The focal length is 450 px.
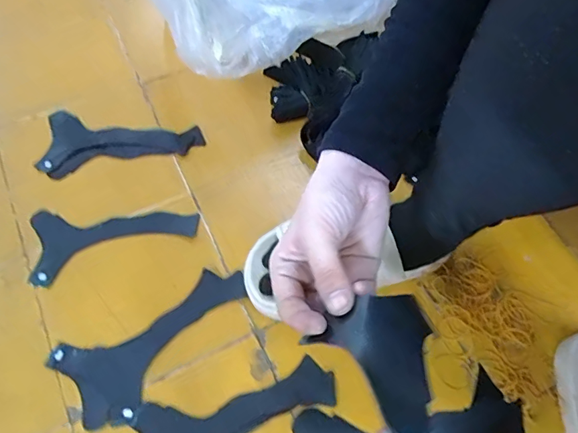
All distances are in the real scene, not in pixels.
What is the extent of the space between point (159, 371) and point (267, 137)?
0.327 metres

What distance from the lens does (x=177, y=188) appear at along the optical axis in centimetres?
58.4

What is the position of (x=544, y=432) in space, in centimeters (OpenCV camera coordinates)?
(27.2, 23.1, 47.1)

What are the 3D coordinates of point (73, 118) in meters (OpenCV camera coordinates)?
(-0.282, -0.128, 0.613)

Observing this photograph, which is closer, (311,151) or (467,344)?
(467,344)

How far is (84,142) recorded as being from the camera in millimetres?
603

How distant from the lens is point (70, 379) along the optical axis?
481 mm

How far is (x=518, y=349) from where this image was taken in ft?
1.656

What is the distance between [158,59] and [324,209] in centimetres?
50.9

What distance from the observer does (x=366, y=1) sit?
59.1 centimetres

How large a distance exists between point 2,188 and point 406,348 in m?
0.540

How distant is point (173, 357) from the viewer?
19.36 inches

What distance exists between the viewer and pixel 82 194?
1.892ft

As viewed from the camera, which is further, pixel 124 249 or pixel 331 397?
pixel 124 249

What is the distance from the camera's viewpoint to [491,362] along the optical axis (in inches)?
19.61

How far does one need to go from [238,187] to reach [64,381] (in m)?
0.287

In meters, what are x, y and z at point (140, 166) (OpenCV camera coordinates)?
(-0.192, -0.065, 0.603)

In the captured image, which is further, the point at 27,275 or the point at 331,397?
the point at 27,275

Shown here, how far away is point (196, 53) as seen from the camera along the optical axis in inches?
21.30

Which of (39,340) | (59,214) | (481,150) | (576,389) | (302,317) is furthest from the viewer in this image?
(59,214)

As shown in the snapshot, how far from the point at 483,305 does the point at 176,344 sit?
1.150ft

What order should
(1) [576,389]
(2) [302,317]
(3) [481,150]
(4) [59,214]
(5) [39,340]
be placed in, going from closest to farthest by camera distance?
(2) [302,317] → (3) [481,150] → (1) [576,389] → (5) [39,340] → (4) [59,214]

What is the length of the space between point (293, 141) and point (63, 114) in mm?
306
